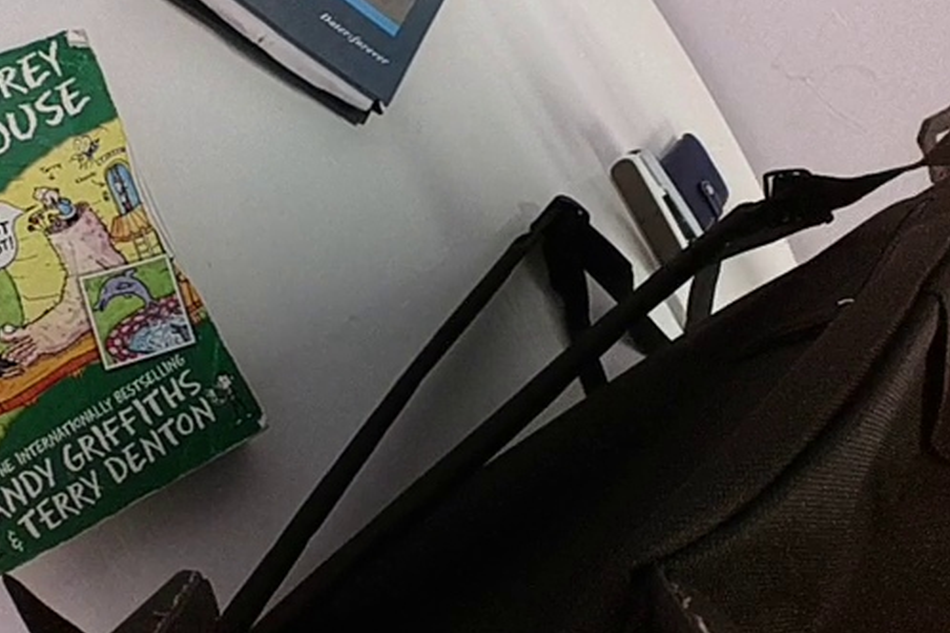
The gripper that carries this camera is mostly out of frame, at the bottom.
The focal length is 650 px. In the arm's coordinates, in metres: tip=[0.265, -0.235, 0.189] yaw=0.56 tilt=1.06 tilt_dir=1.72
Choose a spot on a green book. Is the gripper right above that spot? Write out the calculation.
Green book: pixel (61, 376)
Spot straight below the gripper: (168, 576)
Error right in the picture ~ -0.056 m
Error up in the picture ~ 0.067 m
Picture right, in the arm's axes = (cos(yaw), sin(yaw)) = (cos(0.56), sin(0.56)) = (0.847, 0.531)
Picture up, in the arm's axes = (-sin(yaw), cos(yaw)) = (-0.531, 0.847)
Move = error right * picture right + error up * picture up = -0.056 * (0.847, 0.531) + 0.067 * (-0.531, 0.847) = (-0.083, 0.027) m
Goal = tip + move = (0.265, -0.235) + (-0.083, 0.027) = (0.182, -0.208) m
Distance to move = sqrt((-0.083)**2 + 0.027**2) = 0.087 m
Lined up (within 0.02 m)? 0.087 >= 0.02, so no
